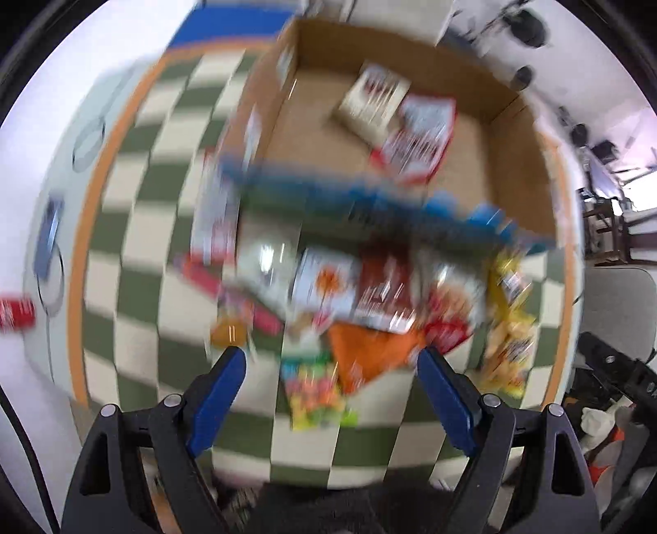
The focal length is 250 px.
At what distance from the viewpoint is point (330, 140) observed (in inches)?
10.54

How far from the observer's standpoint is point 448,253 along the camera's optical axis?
269 millimetres

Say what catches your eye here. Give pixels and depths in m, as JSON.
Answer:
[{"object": "orange packet", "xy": [370, 353], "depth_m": 0.251}, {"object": "red-edged white packet", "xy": [419, 136], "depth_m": 0.252}, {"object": "dark red packet", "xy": [382, 288], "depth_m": 0.262}, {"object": "cream biscuit packet", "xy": [370, 103], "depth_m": 0.243}, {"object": "multicoloured candy bag", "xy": [316, 394], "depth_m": 0.254}]

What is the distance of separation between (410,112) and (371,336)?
0.934 ft

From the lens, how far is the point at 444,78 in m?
0.22

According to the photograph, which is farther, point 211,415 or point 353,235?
point 353,235

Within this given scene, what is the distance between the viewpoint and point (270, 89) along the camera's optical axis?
0.21 m

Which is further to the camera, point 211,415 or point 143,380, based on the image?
point 143,380

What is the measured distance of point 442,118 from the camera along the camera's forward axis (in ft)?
0.84

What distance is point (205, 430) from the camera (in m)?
0.07

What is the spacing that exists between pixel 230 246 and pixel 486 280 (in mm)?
308

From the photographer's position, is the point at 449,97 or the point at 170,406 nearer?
the point at 170,406

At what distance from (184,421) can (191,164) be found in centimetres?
29.9

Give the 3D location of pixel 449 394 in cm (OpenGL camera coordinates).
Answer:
(4.4, -4.3, -7.9)

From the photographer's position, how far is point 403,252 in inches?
10.53

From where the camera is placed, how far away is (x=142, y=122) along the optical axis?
9.80 inches

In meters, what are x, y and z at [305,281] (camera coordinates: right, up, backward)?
(-0.026, -0.003, -0.256)

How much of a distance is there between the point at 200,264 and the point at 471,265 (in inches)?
12.44
